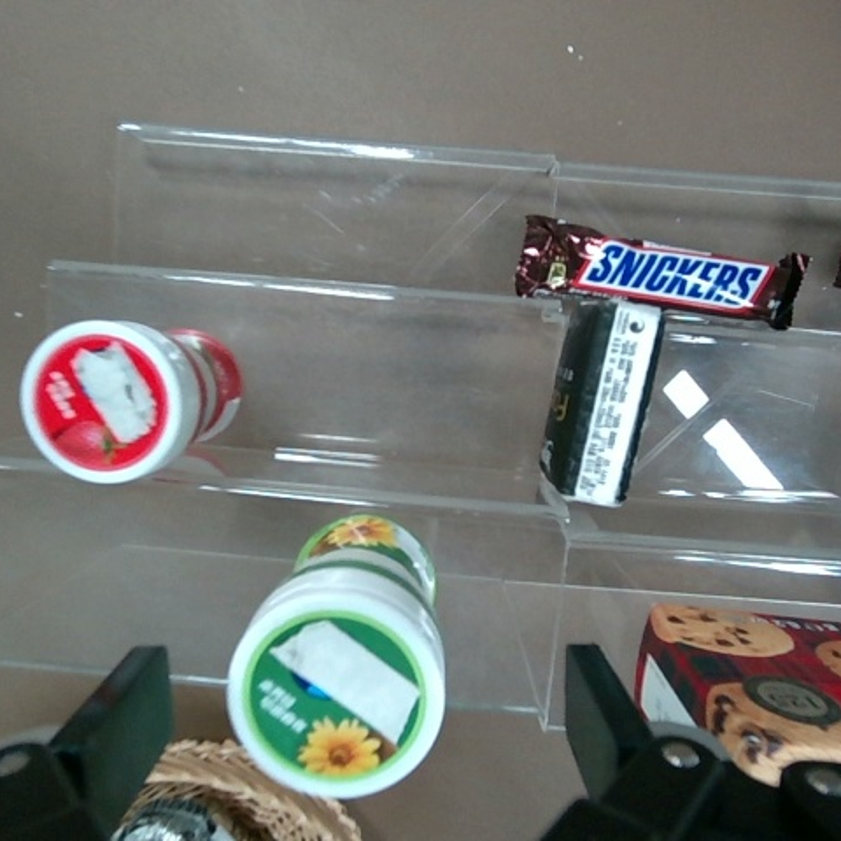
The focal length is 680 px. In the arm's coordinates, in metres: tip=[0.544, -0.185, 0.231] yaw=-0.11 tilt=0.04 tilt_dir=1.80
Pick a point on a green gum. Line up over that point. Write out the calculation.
Green gum: at (337, 682)
Where the gripper would land: (373, 638)
Error right in the image ~ -0.009 m
Error up in the image ~ -0.011 m
Image right, in the arm's axes = (cos(yaw), sin(yaw)) = (cos(-0.11), sin(-0.11)) = (0.994, -0.110)
Image up, in the arm's axes = (-sin(yaw), cos(yaw)) = (0.110, 0.994)
Move = error right * image right + error up * image up = -0.009 * (0.994, -0.110) + (-0.011) * (0.110, 0.994) = (-0.010, -0.010) m
Goal = tip + move = (0.544, -0.185) + (-0.010, -0.010) = (0.534, -0.195) m
Length of the move = sqrt((-0.010)**2 + (-0.010)**2) = 0.014 m
Lined up before the move (within 0.02 m)? 0.014 < 0.02, so yes
